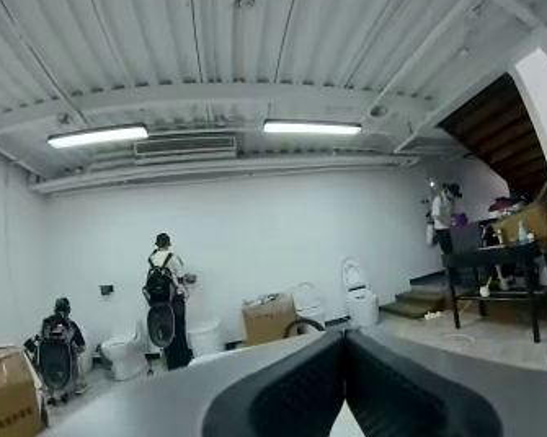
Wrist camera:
Prompt: Please tell me the depth of the spot at (x=275, y=134) as seen from the camera.
(1) 5.10 metres (2) 1.30 metres (3) 3.24 metres (4) 2.05 metres
Response: (3) 3.24 metres

Prompt: From the camera's point of view, is the spot at (x=361, y=227) more than 2.3 metres away?
(1) Yes (2) No
Response: (1) Yes

Prompt: Work out how far the spot at (x=335, y=217) is from the camera's viewpoint.
(1) 7.13 metres (2) 3.61 metres (3) 5.07 metres (4) 10.01 metres
Response: (2) 3.61 metres

Prompt: Please report the distance between the lens and the spot at (x=428, y=17).
(1) 1.39 metres (2) 3.05 metres (3) 0.64 metres
Response: (1) 1.39 metres

Prompt: Camera-to-spot at (x=387, y=322) range?
(1) 2.83 metres (2) 0.86 metres (3) 1.56 metres (4) 5.13 metres
Response: (1) 2.83 metres

Prompt: How far off is the spot at (x=533, y=137) from whoever took this picture?
(1) 0.71 metres (2) 1.98 metres (3) 3.31 metres (4) 1.19 metres
Response: (2) 1.98 metres

